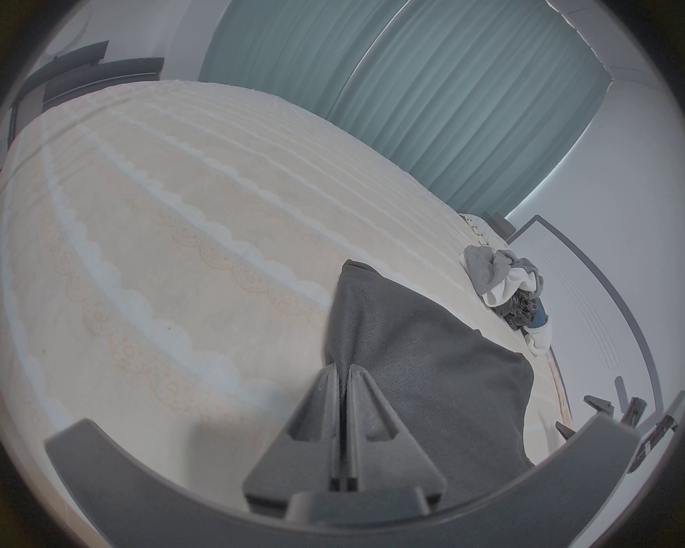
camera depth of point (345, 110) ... 113.9 cm
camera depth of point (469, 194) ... 129.0 cm
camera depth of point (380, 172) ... 54.7 cm
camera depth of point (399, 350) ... 13.1 cm
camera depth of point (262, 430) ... 6.6 cm
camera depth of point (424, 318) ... 16.0 cm
